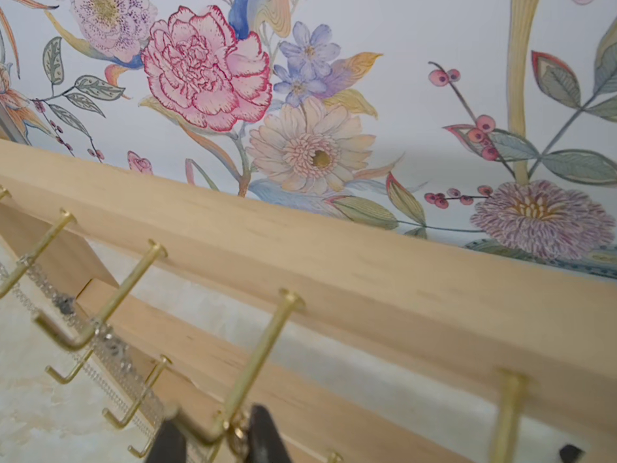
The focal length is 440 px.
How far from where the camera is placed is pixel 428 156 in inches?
15.12

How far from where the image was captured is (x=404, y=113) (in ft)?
1.188

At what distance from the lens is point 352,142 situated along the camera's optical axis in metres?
0.402

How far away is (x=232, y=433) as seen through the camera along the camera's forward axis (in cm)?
8.9

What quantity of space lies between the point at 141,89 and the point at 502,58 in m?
0.345

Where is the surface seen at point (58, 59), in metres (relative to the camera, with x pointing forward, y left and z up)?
(0.475, 0.308, 0.199)

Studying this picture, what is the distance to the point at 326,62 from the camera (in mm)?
353

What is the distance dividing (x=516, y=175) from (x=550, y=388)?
1.034 feet

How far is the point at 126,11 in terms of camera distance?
1.266 feet

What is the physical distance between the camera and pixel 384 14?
311mm

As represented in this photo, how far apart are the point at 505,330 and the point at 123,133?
54.2 cm

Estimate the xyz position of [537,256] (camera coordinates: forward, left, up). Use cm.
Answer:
(41.9, -18.4, -1.6)

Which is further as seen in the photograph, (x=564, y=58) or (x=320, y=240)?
(x=564, y=58)

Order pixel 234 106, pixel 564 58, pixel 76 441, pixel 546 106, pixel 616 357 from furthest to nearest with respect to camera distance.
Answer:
pixel 234 106 → pixel 76 441 → pixel 546 106 → pixel 564 58 → pixel 616 357

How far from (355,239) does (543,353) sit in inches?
1.34

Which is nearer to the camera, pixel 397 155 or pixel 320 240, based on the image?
pixel 320 240

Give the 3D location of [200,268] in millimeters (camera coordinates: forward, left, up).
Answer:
(109, 28, -9)

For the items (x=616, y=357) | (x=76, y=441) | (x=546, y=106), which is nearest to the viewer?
(x=616, y=357)

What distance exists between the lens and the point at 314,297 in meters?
0.093

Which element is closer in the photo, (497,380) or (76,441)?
(497,380)

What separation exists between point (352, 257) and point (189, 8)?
34.8 centimetres

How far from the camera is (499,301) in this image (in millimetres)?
82

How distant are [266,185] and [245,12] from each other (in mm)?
184
